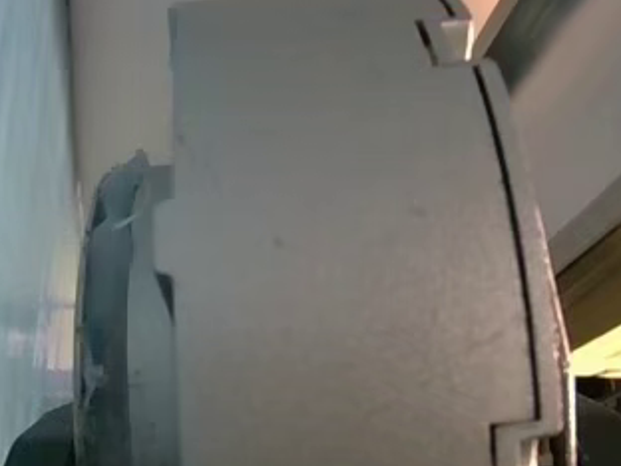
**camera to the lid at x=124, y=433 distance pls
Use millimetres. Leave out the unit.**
69

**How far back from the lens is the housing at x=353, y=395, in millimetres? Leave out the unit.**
63

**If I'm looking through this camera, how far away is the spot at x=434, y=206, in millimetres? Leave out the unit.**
69

